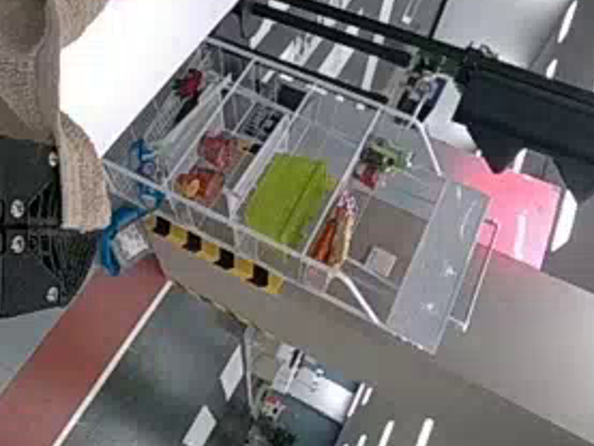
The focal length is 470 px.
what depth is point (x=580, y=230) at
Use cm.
Estimated at 480.7cm.
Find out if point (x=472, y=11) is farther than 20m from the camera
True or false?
False.
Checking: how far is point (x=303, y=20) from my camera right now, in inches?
Approximately 93.5in.
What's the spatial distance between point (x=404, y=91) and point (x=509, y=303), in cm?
About 829.4cm, straight-line.
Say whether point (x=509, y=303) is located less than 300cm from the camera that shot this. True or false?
True.
